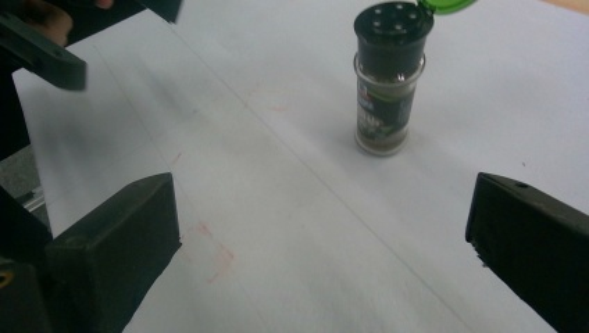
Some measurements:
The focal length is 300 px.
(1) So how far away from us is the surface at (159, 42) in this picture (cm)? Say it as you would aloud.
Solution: Thirty-eight centimetres
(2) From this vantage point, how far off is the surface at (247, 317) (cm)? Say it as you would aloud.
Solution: Nineteen centimetres
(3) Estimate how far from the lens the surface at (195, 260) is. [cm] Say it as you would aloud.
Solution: Twenty-two centimetres
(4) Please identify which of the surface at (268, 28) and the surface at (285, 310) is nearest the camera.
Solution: The surface at (285, 310)
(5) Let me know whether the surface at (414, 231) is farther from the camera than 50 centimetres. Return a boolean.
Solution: False
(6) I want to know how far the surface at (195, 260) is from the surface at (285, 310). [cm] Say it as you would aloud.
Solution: Seven centimetres
